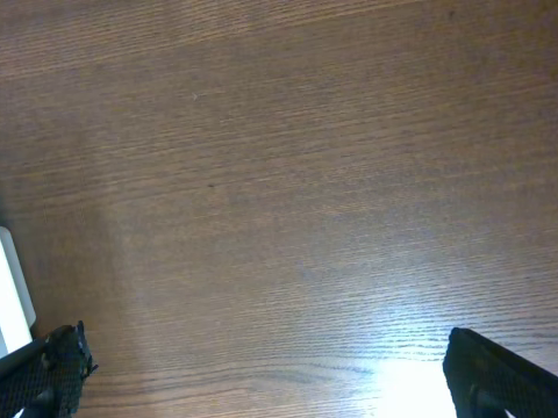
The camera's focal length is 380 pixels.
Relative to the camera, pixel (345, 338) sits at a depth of 31cm.
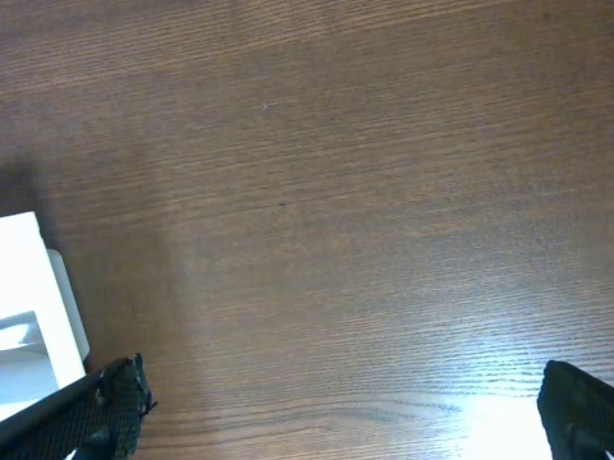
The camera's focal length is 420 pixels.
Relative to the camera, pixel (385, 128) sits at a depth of 28cm.
